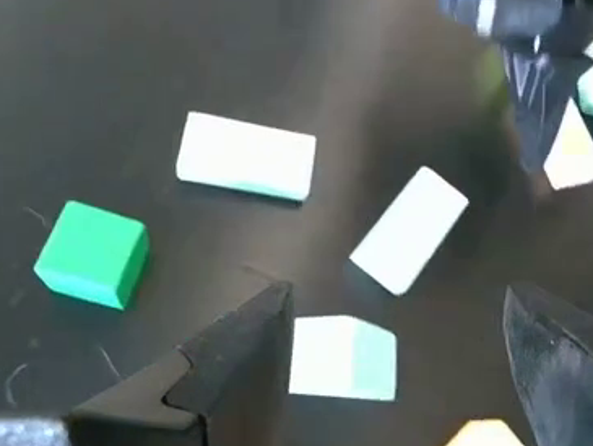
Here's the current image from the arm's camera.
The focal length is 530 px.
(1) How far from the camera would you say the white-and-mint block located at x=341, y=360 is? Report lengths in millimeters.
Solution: 211
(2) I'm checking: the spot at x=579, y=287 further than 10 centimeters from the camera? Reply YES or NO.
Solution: YES
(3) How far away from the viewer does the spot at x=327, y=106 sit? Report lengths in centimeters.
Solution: 28.2
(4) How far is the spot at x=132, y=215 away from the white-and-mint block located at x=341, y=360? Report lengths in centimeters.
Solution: 11.2
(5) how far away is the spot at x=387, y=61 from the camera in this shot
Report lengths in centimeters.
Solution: 30.0
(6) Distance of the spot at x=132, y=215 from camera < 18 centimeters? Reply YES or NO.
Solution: NO
